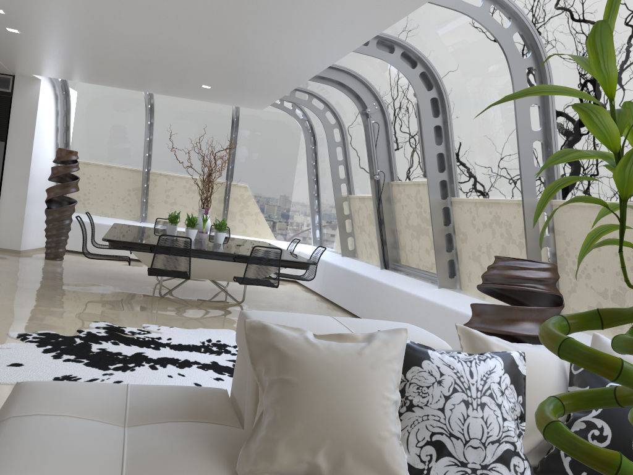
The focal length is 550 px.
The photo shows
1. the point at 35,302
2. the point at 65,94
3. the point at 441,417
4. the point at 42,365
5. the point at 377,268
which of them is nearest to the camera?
the point at 441,417

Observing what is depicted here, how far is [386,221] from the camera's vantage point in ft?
24.4

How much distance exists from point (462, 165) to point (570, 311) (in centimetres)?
196

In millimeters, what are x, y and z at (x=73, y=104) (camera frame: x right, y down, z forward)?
(-4424, -2418, 9996)

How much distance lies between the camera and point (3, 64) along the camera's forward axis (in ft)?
27.1

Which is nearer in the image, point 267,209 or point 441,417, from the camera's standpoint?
point 441,417

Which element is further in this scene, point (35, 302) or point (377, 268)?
point (377, 268)

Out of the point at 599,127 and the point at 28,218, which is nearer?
the point at 599,127

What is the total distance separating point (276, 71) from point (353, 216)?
10.5 feet

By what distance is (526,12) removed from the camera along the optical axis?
4.25 meters

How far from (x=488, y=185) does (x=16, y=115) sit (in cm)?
769

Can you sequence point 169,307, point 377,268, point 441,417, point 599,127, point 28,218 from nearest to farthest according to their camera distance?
point 599,127, point 441,417, point 169,307, point 377,268, point 28,218

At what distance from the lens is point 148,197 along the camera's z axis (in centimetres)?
1052

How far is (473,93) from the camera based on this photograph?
213 inches

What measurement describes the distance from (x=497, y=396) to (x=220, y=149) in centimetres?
902

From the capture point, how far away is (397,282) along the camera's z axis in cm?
670

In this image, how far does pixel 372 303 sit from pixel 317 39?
11.4ft

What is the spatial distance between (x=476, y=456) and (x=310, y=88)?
7.27m

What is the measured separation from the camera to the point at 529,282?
3589 mm

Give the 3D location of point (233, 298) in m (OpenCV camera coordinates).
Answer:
(-1.12, 0.83, 7.45)

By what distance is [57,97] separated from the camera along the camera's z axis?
970 cm

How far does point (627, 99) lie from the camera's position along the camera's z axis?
378 centimetres

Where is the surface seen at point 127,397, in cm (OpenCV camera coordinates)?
(-77, 66, 225)
